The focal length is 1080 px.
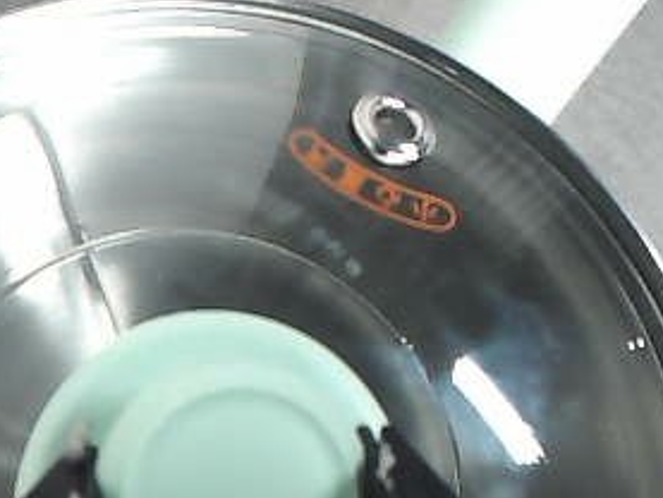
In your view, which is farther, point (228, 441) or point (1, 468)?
point (1, 468)

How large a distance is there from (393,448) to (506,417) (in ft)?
0.195

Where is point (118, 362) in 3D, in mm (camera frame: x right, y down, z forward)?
(-24, 13, 122)

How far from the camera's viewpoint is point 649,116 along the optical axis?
1.138 feet

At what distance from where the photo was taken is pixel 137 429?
108 millimetres

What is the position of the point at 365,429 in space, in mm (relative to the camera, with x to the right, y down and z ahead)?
(4, 19, 119)

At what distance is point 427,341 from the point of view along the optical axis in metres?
0.173

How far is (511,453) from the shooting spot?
171 mm

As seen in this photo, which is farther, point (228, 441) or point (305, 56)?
point (305, 56)

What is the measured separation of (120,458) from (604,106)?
26.7 cm

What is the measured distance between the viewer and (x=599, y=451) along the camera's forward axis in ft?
0.556

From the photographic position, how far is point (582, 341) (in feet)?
0.559

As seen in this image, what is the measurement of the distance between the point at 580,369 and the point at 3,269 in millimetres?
90

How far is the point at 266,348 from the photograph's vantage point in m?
0.118

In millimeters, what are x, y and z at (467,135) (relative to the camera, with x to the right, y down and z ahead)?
(21, -18, 171)

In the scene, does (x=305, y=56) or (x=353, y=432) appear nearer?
(x=353, y=432)

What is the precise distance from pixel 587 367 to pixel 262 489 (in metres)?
0.078

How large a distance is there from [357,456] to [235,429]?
13 millimetres

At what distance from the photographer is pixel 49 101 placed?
0.161 metres

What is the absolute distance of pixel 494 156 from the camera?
0.561ft

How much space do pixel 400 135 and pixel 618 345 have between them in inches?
1.80
